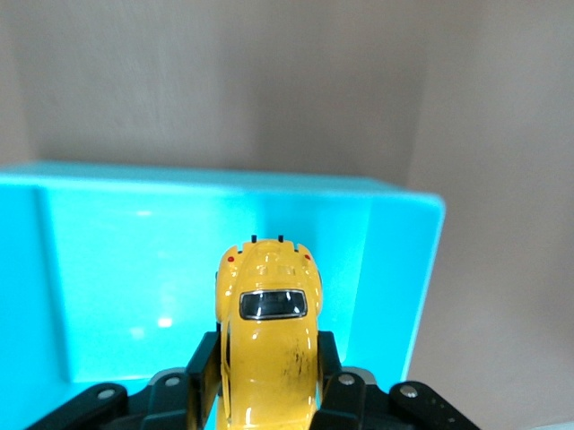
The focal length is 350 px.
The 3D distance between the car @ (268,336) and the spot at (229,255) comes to 0.040 m.
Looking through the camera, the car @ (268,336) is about 0.127 m away.
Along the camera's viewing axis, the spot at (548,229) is 0.398 m out.
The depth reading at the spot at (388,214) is 0.314 m.
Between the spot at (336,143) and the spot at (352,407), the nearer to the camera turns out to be the spot at (352,407).
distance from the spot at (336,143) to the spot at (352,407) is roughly 0.248 m
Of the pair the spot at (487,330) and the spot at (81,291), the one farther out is the spot at (487,330).
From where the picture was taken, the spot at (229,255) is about 0.150 m away.
